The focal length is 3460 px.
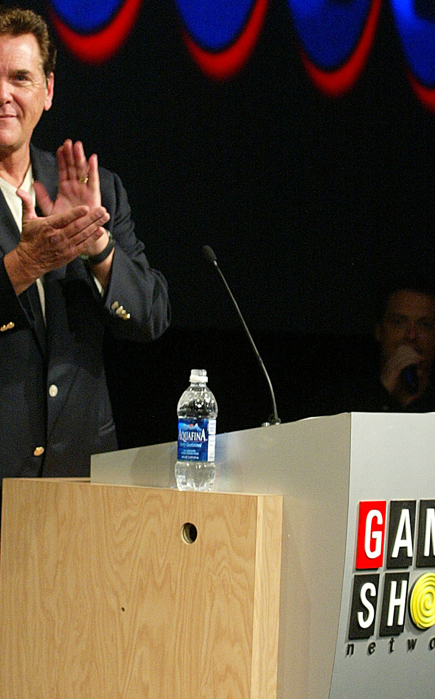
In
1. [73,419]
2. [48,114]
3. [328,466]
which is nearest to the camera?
[328,466]

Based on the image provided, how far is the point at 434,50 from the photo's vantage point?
11111 millimetres

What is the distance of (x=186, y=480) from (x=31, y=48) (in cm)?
99

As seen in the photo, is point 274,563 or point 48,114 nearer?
point 274,563

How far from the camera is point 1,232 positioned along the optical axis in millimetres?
6367

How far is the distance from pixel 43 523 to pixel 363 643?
0.79m

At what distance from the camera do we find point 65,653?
5.88 meters

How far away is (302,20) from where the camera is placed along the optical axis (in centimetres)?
1036

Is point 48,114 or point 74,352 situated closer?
point 74,352

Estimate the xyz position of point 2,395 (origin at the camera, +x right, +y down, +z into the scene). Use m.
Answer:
(-0.39, 0.08, 6.21)

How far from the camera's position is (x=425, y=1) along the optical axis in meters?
11.1

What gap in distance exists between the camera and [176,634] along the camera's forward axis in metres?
5.59

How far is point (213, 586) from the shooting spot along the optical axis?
5520 mm

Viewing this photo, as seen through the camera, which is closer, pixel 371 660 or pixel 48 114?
pixel 371 660

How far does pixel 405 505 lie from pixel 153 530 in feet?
1.46

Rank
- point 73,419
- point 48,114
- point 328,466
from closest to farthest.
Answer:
point 328,466
point 73,419
point 48,114

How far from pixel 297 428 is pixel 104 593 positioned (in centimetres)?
50

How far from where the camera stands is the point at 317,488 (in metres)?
5.43

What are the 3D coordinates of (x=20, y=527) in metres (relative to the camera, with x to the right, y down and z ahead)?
(-0.35, 0.31, 6.06)

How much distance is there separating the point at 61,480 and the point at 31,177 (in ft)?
2.59

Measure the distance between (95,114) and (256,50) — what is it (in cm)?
94

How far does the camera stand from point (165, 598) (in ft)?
18.5

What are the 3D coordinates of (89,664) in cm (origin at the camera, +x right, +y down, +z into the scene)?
(-22, 53, 581)
